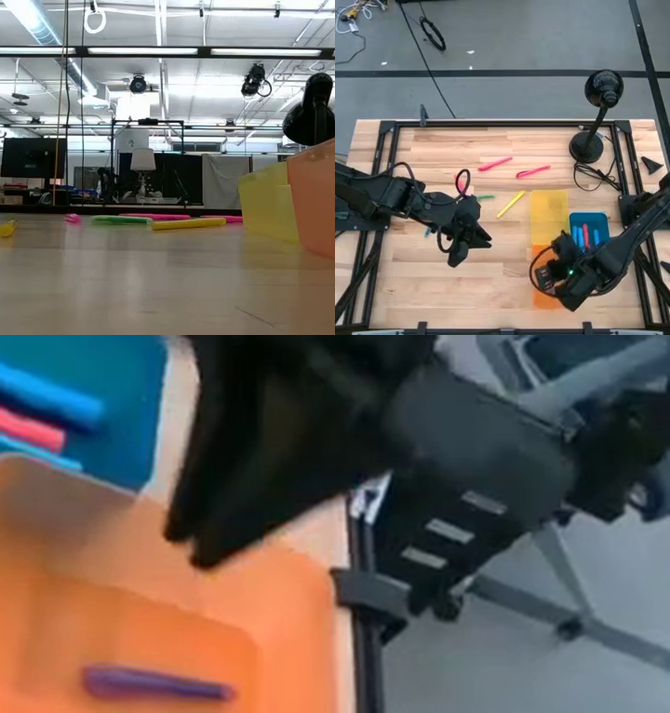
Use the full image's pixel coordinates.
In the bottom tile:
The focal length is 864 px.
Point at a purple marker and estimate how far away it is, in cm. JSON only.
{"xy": [152, 685], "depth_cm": 44.8}
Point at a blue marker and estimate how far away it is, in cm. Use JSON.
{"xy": [4, 379], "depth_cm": 47.7}
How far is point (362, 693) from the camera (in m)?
0.522
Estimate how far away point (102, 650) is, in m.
0.448
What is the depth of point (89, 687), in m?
0.434
